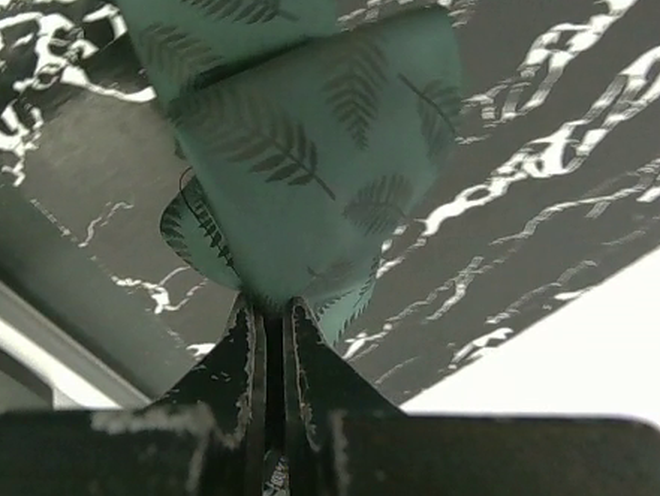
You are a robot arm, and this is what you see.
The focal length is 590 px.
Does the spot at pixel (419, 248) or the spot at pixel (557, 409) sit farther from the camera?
The spot at pixel (557, 409)

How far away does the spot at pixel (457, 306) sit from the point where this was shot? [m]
About 0.318 metres

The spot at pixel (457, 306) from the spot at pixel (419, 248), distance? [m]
About 0.055 metres

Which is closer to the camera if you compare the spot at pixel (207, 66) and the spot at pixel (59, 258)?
The spot at pixel (207, 66)

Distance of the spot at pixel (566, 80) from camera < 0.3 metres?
Yes

